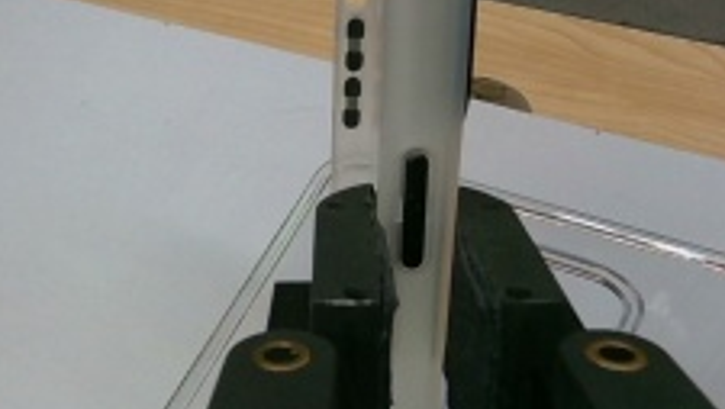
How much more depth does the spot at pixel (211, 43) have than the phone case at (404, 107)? Roughly 24.4 cm
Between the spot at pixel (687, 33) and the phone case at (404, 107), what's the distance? Roughly 136.1 cm
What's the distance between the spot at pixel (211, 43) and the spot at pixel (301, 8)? Roughly 6.8 cm
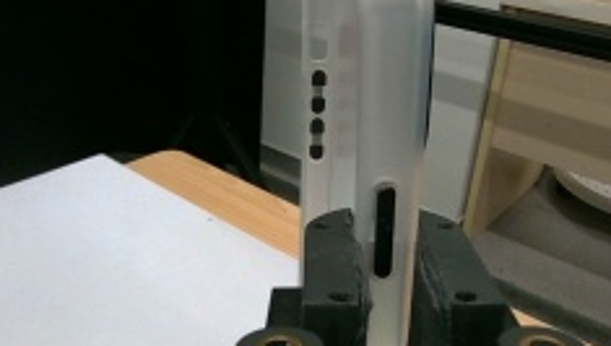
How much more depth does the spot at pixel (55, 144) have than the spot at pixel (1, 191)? Roughly 77.6 cm
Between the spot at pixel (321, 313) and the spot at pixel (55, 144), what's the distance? Roughly 141.2 cm
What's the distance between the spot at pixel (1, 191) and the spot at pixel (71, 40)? Roughly 81.8 cm
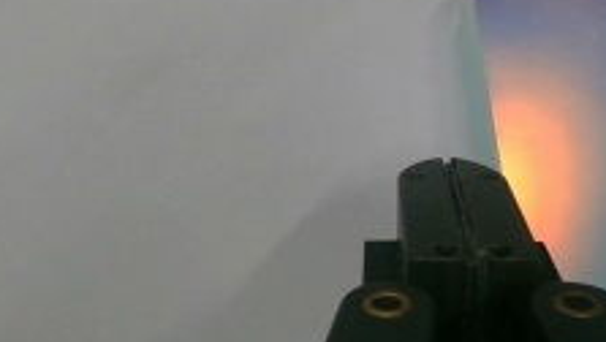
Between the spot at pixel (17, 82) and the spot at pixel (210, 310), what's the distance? Roughly 7.2 cm
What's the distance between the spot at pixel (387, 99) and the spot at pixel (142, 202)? Roughly 5.5 cm
